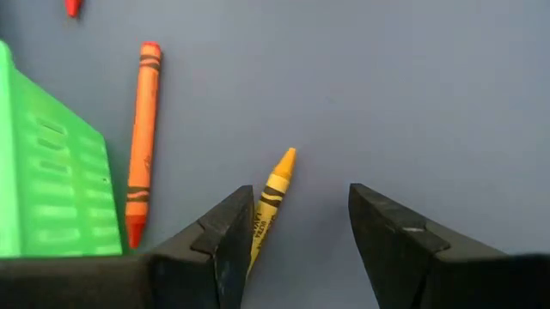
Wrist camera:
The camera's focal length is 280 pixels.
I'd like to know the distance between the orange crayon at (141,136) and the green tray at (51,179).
Around 4.2 centimetres.

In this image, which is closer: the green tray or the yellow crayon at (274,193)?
The green tray is nearer the lens.

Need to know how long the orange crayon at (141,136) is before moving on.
9.3 centimetres or so.

